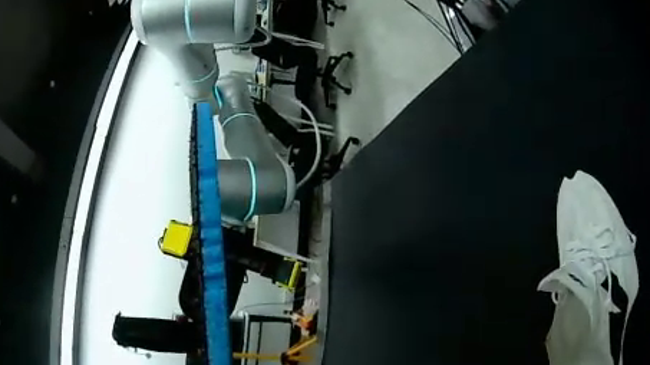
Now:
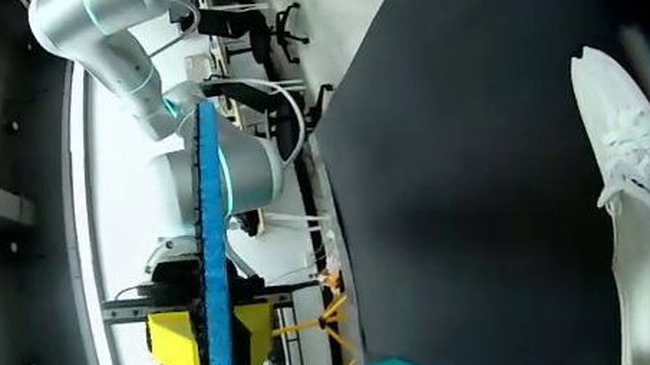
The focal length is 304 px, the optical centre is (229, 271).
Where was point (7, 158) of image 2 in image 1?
[34, 112]
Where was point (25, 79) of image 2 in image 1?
[75, 42]
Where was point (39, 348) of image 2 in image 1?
[8, 303]
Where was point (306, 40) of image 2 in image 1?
[348, 91]
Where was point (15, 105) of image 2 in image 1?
[58, 64]
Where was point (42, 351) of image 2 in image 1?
[10, 307]
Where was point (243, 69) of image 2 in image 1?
[280, 100]
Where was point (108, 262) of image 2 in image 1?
[98, 242]
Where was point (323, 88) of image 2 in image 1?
[350, 140]
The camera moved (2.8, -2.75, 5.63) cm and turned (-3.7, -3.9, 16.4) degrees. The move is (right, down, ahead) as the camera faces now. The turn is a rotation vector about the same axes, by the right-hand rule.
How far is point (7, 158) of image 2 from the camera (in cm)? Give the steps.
Same point in image 1: (34, 112)
Lens distortion: too large to triangulate
Estimated depth ≈ 256.3 cm
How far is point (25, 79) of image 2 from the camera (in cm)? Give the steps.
Same point in image 1: (75, 42)
Lens distortion: too large to triangulate
Estimated depth ≈ 271.4 cm
